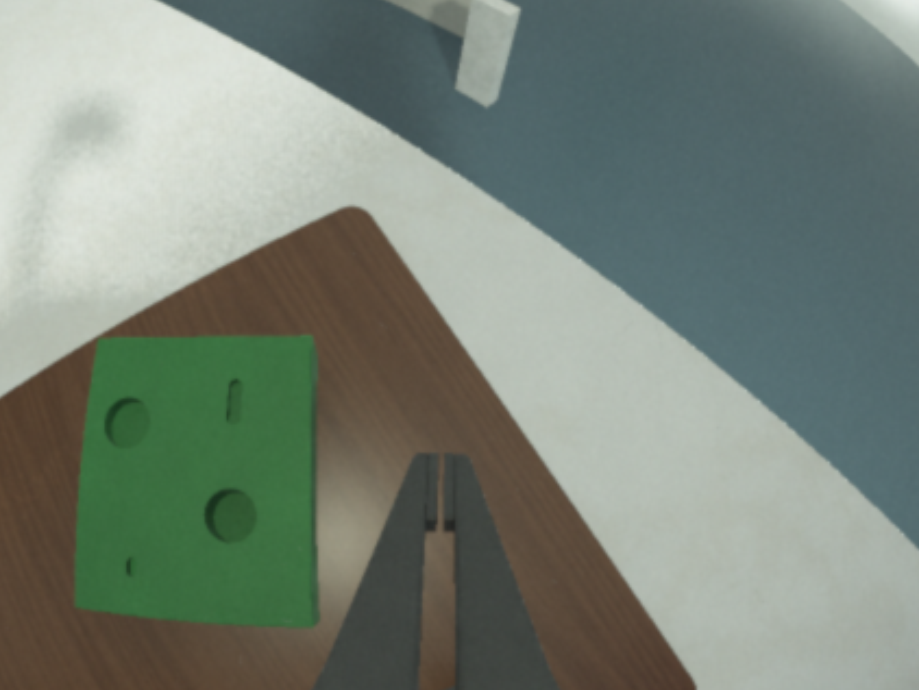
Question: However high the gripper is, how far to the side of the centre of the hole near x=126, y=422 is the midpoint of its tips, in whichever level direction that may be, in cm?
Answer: Around 13 cm

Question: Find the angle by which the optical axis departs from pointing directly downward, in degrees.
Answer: Around 24 deg

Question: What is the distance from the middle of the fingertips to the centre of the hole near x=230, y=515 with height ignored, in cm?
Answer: Around 8 cm

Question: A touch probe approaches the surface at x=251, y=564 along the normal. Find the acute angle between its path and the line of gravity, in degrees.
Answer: Around 0 deg

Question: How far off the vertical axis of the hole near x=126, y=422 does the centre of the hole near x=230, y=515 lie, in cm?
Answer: Around 7 cm

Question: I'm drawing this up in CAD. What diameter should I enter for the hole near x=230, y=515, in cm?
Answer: Around 2 cm

